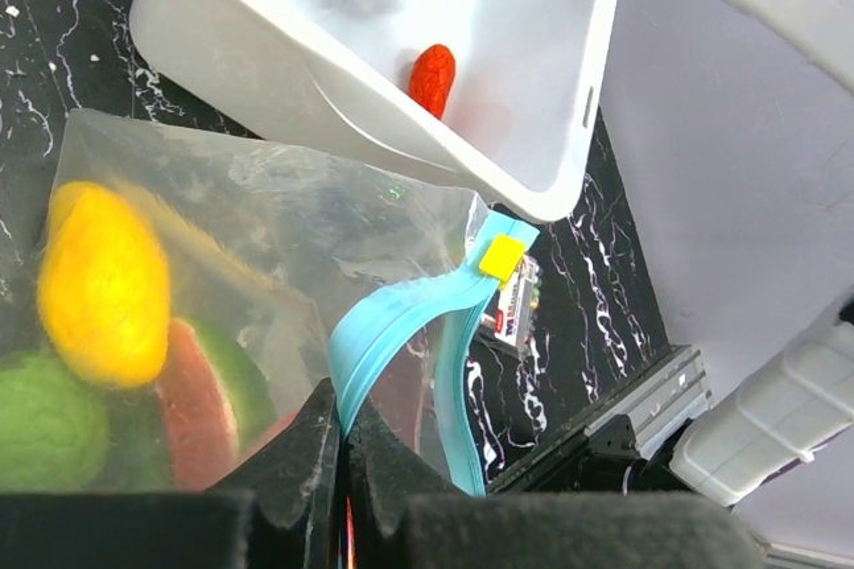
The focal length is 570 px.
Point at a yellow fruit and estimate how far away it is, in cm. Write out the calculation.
Position in the image: (103, 296)
Opposite edges: (96, 382), (113, 194)
Span in pixels = sqrt((113 - 96)**2 + (382 - 194)**2) = 189 px
Physical span ~ 9.6 cm
Depth = focal length * physical span / span in pixels = 570 * 9.6 / 189 = 29.0 cm
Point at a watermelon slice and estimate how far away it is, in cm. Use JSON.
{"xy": [199, 353], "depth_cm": 27.9}
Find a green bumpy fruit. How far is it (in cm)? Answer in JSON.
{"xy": [25, 442], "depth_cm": 26.4}
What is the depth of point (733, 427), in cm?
41.1
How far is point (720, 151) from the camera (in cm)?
63.2
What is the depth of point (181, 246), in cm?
28.3
